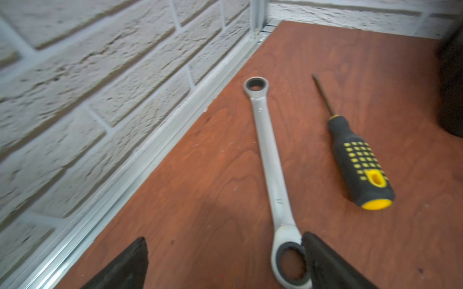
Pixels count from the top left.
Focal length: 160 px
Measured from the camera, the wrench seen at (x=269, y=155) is 17.1 cm away.
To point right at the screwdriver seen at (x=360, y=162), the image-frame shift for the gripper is up.
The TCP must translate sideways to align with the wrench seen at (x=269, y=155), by 4.2 cm to the right.
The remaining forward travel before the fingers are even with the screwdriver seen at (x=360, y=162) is 5.3 cm.
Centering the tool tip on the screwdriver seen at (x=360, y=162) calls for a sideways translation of 11.0 cm to the right.
